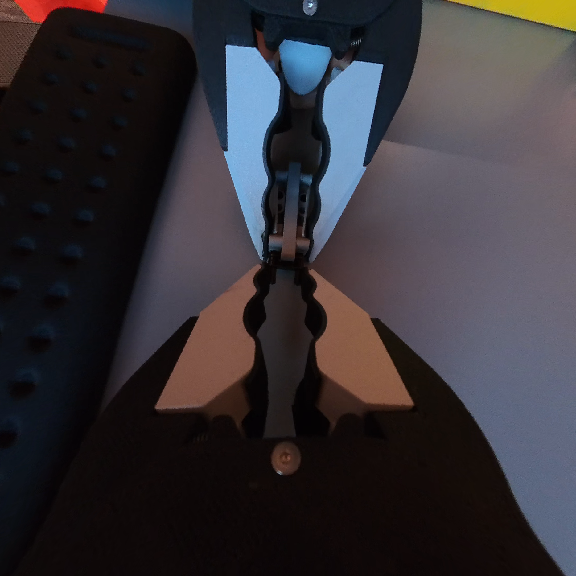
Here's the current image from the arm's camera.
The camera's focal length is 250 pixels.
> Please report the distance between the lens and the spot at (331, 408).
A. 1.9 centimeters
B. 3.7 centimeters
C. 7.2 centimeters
C
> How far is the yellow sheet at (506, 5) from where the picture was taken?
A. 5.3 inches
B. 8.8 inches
B
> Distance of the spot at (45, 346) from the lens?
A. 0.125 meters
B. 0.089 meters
A
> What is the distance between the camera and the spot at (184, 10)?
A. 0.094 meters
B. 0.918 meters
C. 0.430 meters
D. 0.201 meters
D
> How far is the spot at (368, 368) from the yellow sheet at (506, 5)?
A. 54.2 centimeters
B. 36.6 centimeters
B
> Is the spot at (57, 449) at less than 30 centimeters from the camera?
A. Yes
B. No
A
